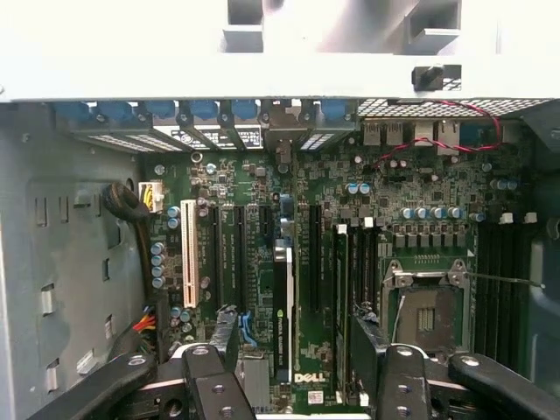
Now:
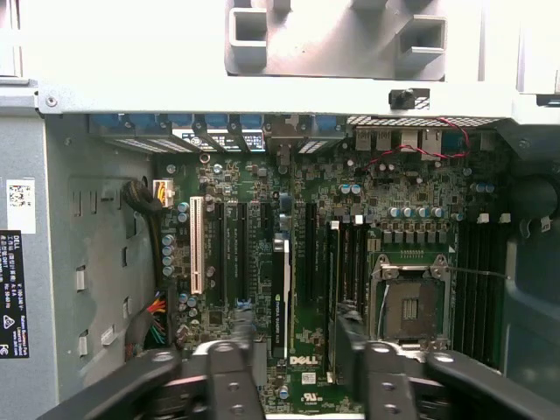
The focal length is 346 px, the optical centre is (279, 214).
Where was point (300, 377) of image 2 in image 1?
[306, 396]
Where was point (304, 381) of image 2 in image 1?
[310, 401]
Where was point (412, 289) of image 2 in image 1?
[428, 297]
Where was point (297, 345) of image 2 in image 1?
[303, 361]
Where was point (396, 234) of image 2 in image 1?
[410, 238]
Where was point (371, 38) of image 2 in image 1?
[377, 21]
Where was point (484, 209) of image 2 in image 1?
[506, 208]
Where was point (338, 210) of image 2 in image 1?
[345, 212]
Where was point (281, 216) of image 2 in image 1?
[282, 220]
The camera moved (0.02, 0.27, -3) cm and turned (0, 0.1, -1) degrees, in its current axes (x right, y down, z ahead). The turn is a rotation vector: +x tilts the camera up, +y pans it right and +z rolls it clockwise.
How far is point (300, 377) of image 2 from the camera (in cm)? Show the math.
Match in image 1: (306, 396)
Lens distortion: small
Corrected for the turn = (306, 396) rotated by (0, -0.1, 1) degrees = (302, 396)
Disparity in y = 396 − 377 = 19 px
Pixels from centre = 396 − 214 = 182 px
Depth = (focal length × move down − pixels from centre × move ahead) / disparity = (346 × 0.27 − 182 × (-3)) / 19 = (93.42 − (-546)) / 19 = 639.42 / 19 = 33.7 cm
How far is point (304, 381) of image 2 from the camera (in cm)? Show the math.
Match in image 1: (310, 401)
Lens distortion: small
Corrected for the turn = (310, 401) rotated by (0, -0.1, 1) degrees = (306, 401)
Disparity in y = 401 − 381 = 20 px
Pixels from centre = 401 − 214 = 187 px
Depth = (focal length × move down − pixels from centre × move ahead) / disparity = (346 × 0.27 − 187 × (-3)) / 20 = (93.42 − (-561)) / 20 = 654.42 / 20 = 32.7 cm
